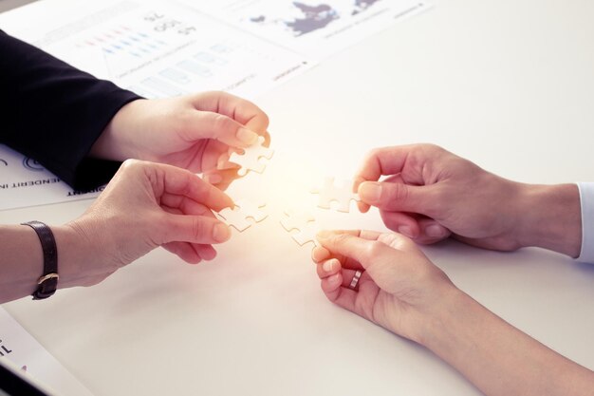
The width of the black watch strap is 1.0 cm.
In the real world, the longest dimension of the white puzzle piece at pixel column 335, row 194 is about 4.1 cm.
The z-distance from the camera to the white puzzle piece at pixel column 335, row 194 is 83.8 cm.
